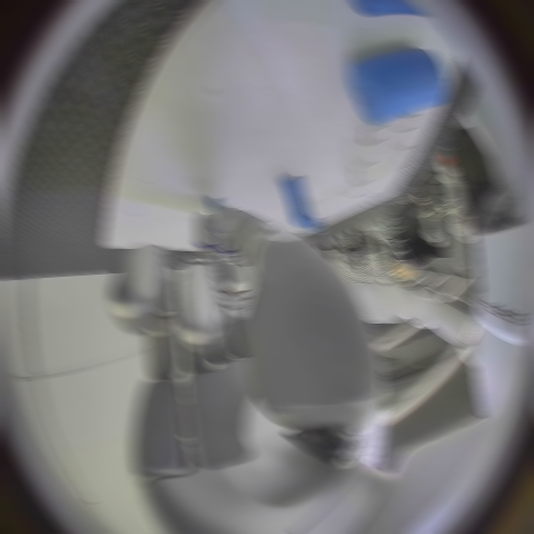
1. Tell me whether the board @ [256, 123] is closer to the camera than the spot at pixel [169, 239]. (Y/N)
Y.
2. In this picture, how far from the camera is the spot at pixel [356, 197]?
8.8 in.
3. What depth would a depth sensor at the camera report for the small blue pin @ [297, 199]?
5.0 in.
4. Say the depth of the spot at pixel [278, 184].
5.7 in.
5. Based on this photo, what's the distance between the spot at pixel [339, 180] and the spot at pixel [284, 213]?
3.5 in.
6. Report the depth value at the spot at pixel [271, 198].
6.6 in.
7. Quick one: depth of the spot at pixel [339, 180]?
6.5 in.
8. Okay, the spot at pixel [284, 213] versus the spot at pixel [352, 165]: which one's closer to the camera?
The spot at pixel [352, 165].
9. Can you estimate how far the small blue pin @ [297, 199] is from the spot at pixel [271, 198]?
2.0 in.
